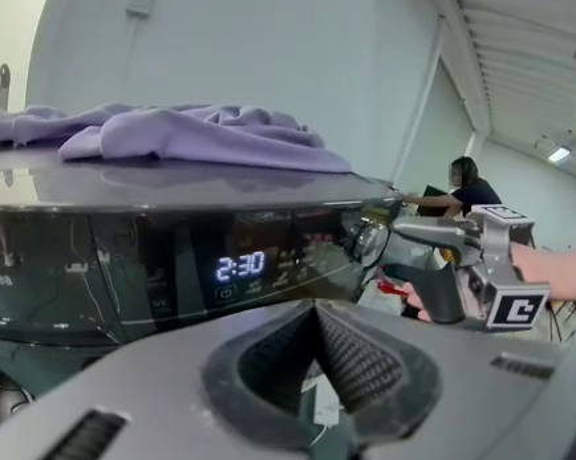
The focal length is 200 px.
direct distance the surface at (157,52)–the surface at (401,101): 156.0 centimeters
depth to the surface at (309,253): 20.3 centimeters
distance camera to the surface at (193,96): 63.1 centimeters
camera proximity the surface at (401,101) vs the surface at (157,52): the surface at (157,52)
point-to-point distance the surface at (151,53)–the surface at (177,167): 71.2 centimeters
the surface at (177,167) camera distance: 18.0 centimeters
